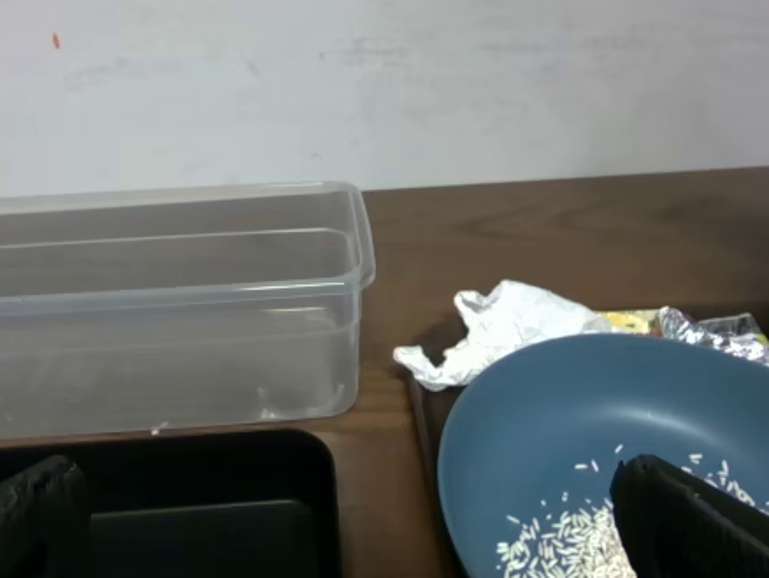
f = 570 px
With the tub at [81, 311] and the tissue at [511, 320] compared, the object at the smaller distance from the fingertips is the tub.
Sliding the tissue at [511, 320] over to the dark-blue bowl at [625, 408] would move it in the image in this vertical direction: down.
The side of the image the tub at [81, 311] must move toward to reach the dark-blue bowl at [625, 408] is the right.
